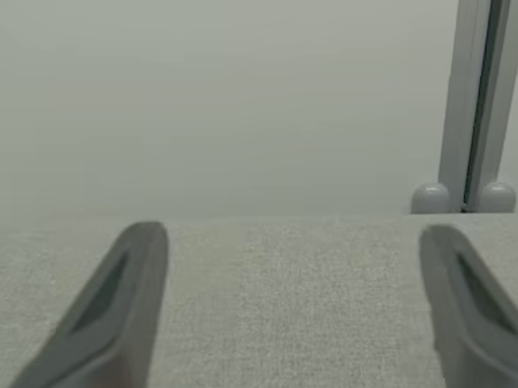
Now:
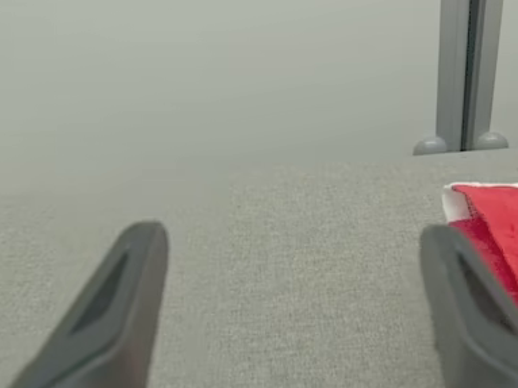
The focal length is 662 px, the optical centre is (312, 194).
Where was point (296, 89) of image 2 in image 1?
[288, 121]
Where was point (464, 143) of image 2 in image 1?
[468, 194]
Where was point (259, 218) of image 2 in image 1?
[230, 289]
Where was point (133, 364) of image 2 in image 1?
on the gripper
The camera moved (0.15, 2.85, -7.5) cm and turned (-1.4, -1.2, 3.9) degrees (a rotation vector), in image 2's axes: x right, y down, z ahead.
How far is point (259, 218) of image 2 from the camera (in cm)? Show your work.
Match in image 1: (230, 289)
Lens distortion: small
Without the rotation = (230, 289) rotated by (1.4, 1.2, -3.9) degrees = (250, 277)
Shift in y = 277 - 218 = 59 px
Pixels from centre = 277 - 194 = 83 px
Depth = (focal length · move down - pixels from centre · move ahead) / shift = (662 · 2.85 - 83 · (-7.5)) / 59 = (1886.7 - (-622.5)) / 59 = 2509.2 / 59 = 42.5 cm
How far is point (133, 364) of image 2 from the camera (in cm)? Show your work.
Match in image 1: it moves with the camera, so can't triangulate
Depth ≈ 8.1 cm
